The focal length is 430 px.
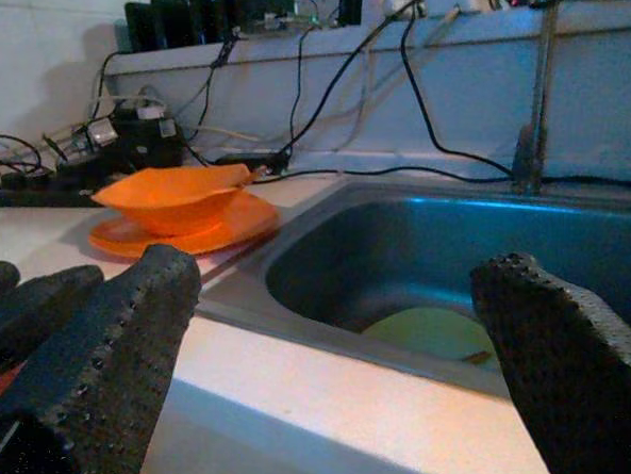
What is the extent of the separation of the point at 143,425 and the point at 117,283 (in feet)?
0.08

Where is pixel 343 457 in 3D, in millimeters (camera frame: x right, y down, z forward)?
(15, 118, 230)

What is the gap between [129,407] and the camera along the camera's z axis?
0.07m

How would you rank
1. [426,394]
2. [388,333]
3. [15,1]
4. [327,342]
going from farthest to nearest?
[15,1]
[388,333]
[327,342]
[426,394]

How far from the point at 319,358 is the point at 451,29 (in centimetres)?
49.0

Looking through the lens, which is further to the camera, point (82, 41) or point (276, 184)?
point (82, 41)

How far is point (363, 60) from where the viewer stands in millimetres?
652

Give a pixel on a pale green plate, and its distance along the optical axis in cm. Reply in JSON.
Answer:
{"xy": [432, 331], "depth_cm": 57.0}

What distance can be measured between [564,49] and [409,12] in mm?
216

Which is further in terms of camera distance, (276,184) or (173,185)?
(276,184)

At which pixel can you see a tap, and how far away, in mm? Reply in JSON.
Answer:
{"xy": [531, 136], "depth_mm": 545}

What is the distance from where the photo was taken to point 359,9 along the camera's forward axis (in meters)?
0.69

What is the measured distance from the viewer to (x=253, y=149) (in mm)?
832

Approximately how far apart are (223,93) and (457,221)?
0.51 meters

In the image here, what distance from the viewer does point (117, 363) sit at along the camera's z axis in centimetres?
6.4

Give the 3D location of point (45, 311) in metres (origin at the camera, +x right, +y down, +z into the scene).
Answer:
(-0.112, 0.031, 0.174)

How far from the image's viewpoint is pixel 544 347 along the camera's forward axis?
79 mm

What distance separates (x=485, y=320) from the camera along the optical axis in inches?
3.83

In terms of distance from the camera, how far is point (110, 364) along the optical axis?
0.203 ft
